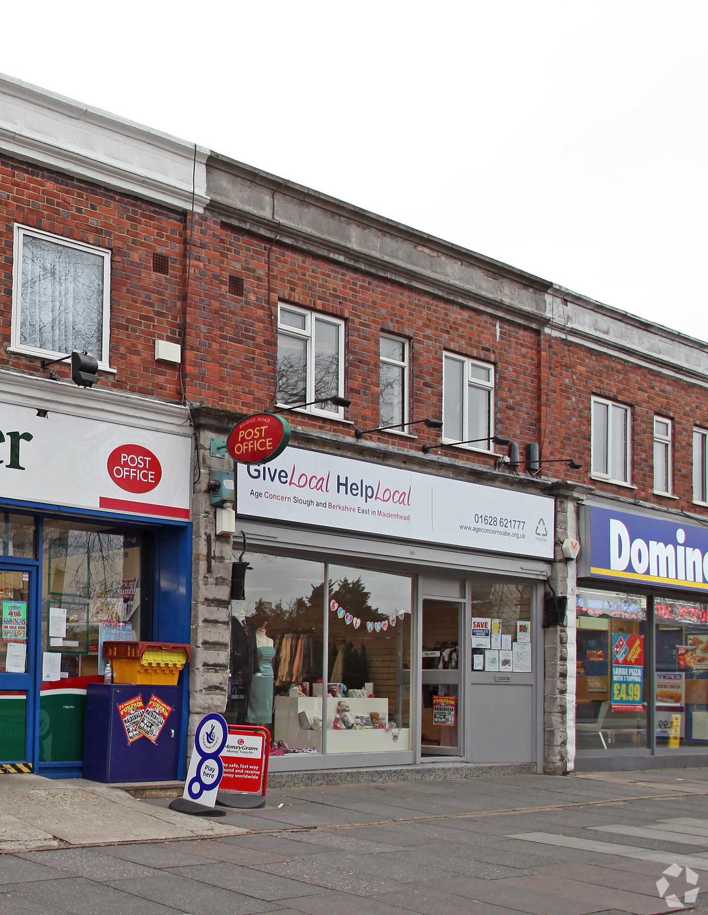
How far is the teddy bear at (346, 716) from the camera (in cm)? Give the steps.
Opposite edges: (340, 700), (349, 729)
True span ≈ 40.4 cm
Span in pixels = √((349 - 340)² + (729 - 700)²) = 30 px
Focal length ≈ 1060 px
Depth = focal length · true span / span in pixels = 1060 · 40.4 / 30 = 1427.5 cm
